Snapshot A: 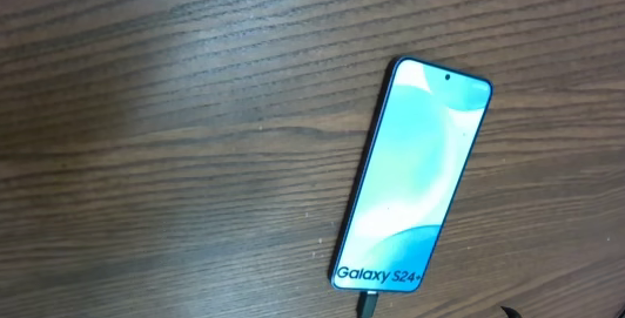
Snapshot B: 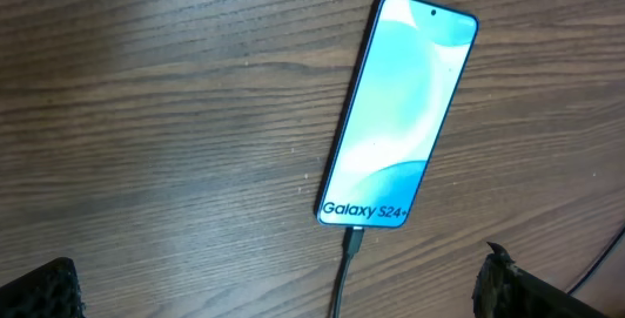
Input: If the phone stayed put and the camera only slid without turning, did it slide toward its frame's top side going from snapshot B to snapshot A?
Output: Yes
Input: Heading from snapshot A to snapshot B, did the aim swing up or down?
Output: Down
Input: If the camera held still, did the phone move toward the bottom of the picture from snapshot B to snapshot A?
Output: Yes
